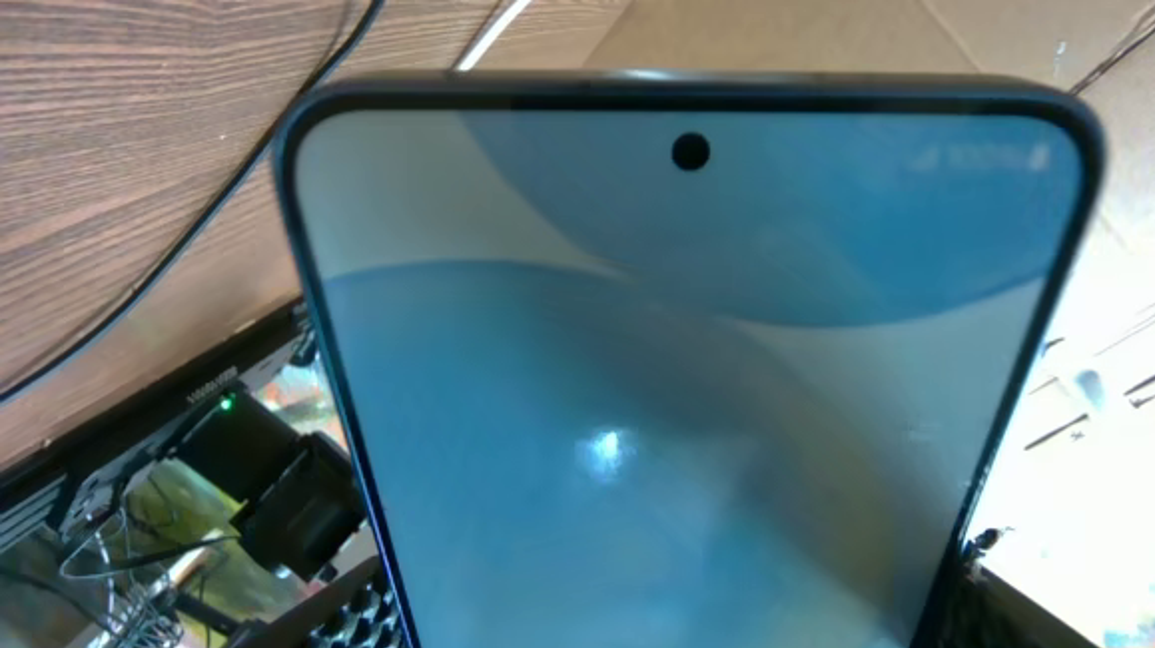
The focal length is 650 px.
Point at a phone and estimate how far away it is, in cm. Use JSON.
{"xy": [681, 292], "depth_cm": 6.6}
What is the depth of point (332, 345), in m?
0.067
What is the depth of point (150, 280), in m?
0.317
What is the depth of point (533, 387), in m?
0.071
